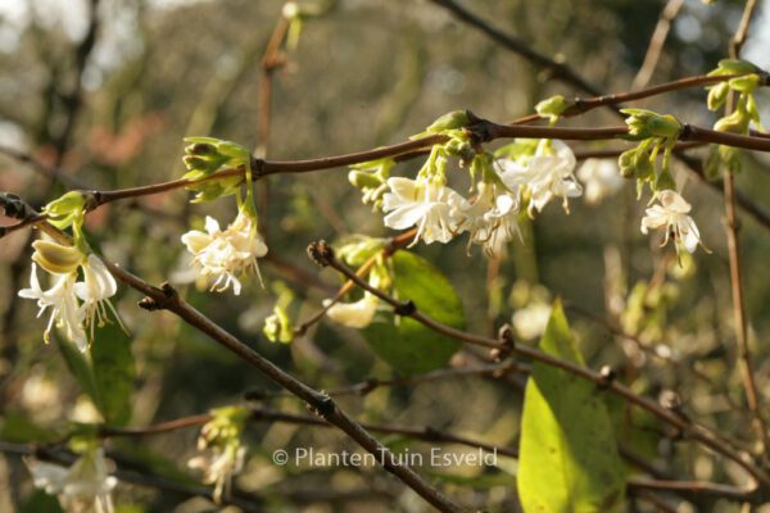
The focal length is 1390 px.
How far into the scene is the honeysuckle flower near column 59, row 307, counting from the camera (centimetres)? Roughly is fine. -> 32 centimetres
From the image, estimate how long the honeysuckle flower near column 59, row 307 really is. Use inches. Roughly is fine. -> 1 inch
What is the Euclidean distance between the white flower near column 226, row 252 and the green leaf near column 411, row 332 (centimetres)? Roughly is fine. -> 9 centimetres
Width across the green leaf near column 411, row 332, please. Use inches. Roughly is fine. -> 1 inch
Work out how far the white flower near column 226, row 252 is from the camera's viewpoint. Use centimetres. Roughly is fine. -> 33 centimetres
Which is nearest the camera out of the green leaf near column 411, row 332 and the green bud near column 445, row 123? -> The green bud
